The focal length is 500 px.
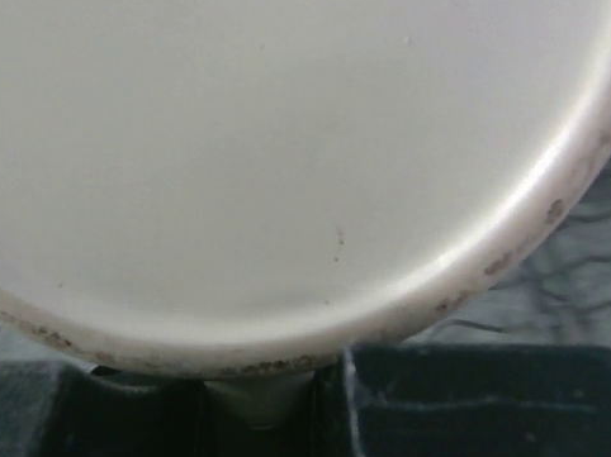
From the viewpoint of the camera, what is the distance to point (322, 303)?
0.201 ft

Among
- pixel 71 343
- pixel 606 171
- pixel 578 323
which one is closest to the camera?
pixel 71 343

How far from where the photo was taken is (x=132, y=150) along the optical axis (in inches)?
2.42

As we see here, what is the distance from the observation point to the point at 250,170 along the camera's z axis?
0.062m

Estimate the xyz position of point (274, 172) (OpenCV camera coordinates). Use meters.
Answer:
(-0.004, -0.007, 0.062)

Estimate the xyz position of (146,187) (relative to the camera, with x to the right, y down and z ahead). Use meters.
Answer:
(-0.020, -0.005, 0.061)

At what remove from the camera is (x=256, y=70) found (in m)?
0.061

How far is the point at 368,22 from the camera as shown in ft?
0.200

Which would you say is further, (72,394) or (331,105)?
(331,105)

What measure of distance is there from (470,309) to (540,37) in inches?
11.53

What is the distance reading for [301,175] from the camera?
62 mm

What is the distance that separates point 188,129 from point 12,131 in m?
0.022

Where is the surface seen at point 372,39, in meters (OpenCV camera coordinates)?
(0.008, -0.023, 0.061)

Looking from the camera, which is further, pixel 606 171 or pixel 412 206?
pixel 606 171

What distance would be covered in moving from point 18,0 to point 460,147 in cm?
5.9

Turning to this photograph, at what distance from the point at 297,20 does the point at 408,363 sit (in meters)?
0.043

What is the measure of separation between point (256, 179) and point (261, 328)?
0.060ft

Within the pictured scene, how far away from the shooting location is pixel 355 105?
2.42 inches

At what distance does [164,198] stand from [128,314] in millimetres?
15

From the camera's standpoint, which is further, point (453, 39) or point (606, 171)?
point (606, 171)

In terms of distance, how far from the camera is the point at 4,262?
59mm

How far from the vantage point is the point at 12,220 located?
2.36 inches

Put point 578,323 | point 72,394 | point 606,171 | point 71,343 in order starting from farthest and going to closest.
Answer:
point 606,171 > point 578,323 > point 71,343 > point 72,394
